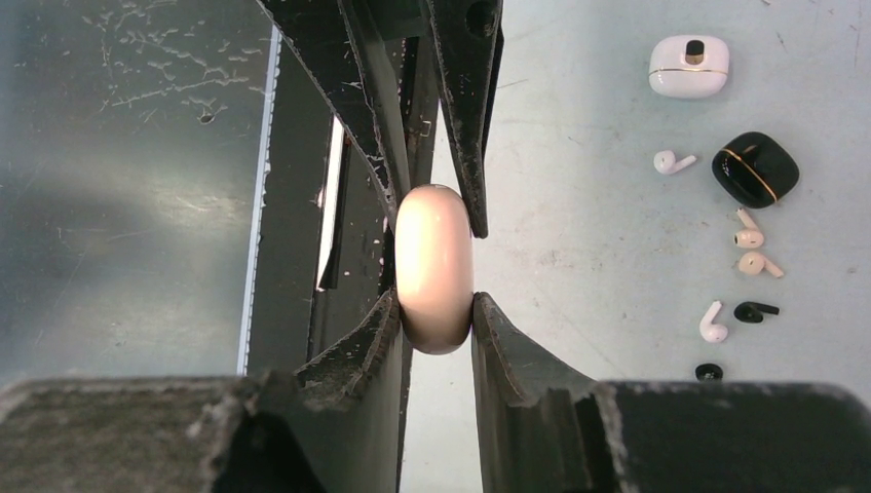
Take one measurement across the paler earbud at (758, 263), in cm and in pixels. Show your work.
True size ≈ 2.8 cm
Endpoints: (738, 261), (776, 266)
Size in pixels = √((776 − 738)² + (266 − 261)²) = 38 px
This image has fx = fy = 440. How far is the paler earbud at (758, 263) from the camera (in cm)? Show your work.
Distance from the camera = focal length × true size / size in pixels = 440 × 2.8 / 38 = 32.4 cm
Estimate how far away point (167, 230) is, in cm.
42.1
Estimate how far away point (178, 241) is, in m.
0.419
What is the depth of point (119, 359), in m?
0.429
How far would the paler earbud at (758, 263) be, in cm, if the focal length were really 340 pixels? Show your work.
Distance from the camera = focal length × true size / size in pixels = 340 × 2.8 / 38 = 25.1 cm
